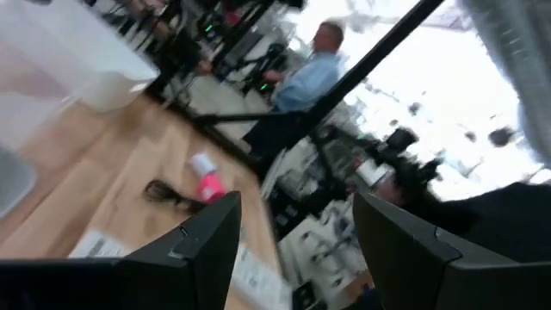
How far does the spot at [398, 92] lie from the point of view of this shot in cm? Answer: 322 cm
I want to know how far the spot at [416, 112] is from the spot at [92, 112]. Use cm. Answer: 337 cm
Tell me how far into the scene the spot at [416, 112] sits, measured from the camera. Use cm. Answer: 318 cm
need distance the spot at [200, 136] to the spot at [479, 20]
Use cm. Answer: 273 cm
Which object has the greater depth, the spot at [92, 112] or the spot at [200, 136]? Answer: The spot at [200, 136]
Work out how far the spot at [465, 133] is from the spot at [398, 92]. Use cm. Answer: 84 cm
